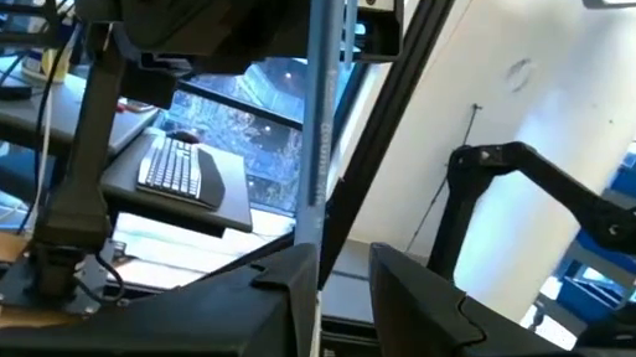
Depth estimate for the surface at 368,138, please.
About 1.9 feet.

Need depth of the surface at 239,160 from the camera.
It's roughly 4.5 feet from the lens.

Is the surface at 563,40 further away from the camera than the surface at 98,241? Write 1 for yes and 0 for no.
1

Estimate depth: the surface at 225,161.
Estimated at 4.1 feet.

Depth check: which is nearer the camera, the surface at 355,330 or the surface at 445,149?
The surface at 355,330.

In three-dimensional space, how far apart are the surface at 368,138 and the surface at 225,161?
About 2.5 feet.

Checking: how far is the surface at 355,330 from the surface at 239,160?
roughly 2.5 feet

